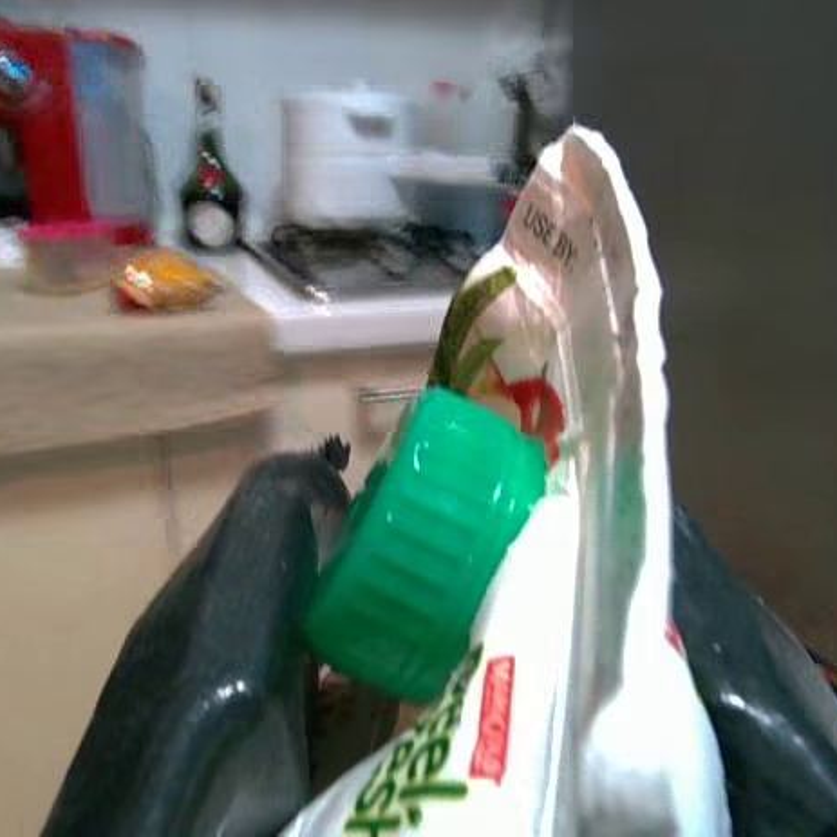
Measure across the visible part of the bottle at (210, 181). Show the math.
True size: about 22.0 cm
Edges: (210, 82), (210, 248)
Size in the image = 248 - 82 = 166 px
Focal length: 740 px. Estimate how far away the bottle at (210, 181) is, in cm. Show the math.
Depth = focal length * true size / size in the image = 740 * 22.0 / 166 = 98.1 cm
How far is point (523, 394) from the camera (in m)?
0.083
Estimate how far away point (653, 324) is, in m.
0.066
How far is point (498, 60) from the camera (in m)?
1.185
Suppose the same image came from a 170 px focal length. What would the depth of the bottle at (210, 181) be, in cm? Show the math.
Depth = focal length * true size / size in the image = 170 * 22.0 / 166 = 22.5 cm
